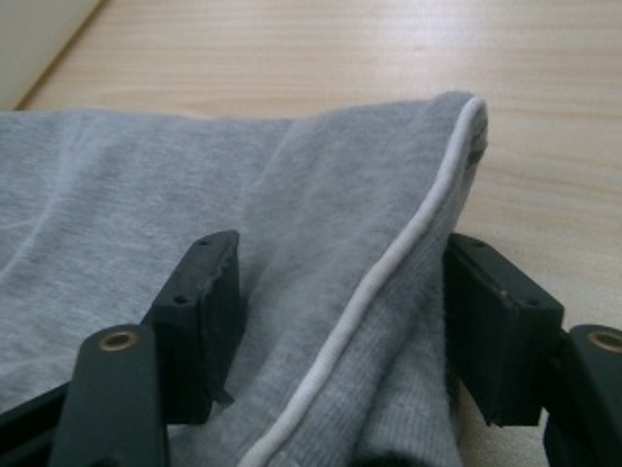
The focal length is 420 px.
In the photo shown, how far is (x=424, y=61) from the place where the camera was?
0.171m

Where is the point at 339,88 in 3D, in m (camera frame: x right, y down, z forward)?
(0.011, -0.059, 0.172)

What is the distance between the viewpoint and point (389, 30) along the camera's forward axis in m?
0.184

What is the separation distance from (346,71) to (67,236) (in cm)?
12.5

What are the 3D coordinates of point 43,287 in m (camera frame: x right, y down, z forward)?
(-0.086, 0.017, 0.132)

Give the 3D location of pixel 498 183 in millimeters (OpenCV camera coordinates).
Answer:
(59, -16, 134)

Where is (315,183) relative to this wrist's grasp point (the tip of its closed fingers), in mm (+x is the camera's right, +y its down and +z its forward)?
(-4, -22, 1)

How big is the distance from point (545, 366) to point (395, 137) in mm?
57

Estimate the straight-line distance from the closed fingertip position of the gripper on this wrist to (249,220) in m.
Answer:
0.029

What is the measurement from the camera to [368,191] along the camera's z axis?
95mm

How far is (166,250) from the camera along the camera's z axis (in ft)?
0.427

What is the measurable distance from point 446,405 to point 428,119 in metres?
0.060

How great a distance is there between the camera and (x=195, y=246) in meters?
0.095

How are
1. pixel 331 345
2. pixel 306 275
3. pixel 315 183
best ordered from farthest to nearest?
pixel 315 183
pixel 306 275
pixel 331 345

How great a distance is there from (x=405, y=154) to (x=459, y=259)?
26mm

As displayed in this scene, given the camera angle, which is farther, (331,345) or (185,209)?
(185,209)

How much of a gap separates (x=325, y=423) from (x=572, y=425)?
37mm

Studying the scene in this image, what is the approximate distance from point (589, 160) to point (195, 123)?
13.6cm

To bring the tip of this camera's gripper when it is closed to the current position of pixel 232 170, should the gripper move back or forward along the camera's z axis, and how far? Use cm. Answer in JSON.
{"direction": "forward", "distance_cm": 3.2}

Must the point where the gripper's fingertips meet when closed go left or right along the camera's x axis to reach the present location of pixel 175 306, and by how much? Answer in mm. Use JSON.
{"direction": "left", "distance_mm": 28}

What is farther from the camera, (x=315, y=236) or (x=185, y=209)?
(x=185, y=209)

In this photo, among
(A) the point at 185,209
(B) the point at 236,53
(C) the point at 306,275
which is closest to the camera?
(C) the point at 306,275

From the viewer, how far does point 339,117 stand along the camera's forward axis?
0.415 feet

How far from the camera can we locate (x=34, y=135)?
0.176 m

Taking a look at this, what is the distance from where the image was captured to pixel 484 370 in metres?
0.076

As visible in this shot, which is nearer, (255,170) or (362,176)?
(362,176)

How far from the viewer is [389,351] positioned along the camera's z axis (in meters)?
0.074
